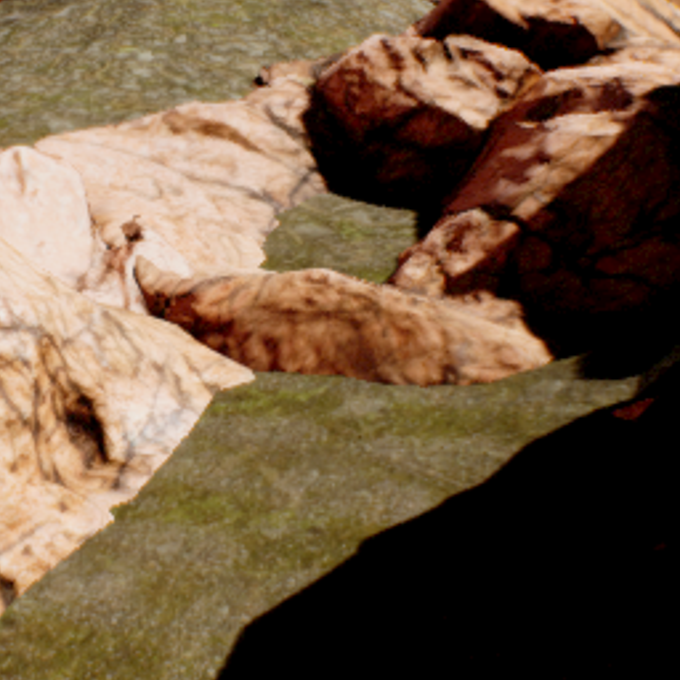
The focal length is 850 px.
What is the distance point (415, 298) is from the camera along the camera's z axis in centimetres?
1693

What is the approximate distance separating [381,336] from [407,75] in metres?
12.3

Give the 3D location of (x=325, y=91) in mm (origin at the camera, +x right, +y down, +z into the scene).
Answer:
(-552, -7997, 27012)

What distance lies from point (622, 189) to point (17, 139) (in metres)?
17.9

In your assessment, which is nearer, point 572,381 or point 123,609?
point 123,609

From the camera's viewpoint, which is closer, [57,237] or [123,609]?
[123,609]

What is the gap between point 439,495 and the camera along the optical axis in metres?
12.7

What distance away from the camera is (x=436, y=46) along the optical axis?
2569 cm

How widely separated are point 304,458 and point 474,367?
3.48 m

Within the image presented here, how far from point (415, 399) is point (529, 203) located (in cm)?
634

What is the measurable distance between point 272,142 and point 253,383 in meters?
12.1

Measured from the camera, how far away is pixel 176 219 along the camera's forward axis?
21.8 m

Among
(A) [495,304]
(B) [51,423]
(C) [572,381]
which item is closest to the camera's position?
(B) [51,423]

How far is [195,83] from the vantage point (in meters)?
31.0

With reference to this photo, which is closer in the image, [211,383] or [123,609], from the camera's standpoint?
[123,609]

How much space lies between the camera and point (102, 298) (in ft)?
58.0

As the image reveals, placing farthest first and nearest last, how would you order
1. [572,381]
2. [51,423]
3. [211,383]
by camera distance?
1. [211,383]
2. [572,381]
3. [51,423]

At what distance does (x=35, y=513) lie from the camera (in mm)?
11888

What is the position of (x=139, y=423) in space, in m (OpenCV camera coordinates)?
(-3.42, 1.39, 14.15)

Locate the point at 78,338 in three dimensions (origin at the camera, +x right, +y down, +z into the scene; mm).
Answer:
(-4432, -24, 13855)

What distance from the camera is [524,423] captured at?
14.1 m

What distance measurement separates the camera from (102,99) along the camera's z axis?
95.7ft

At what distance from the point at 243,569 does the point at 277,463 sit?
7.99 feet
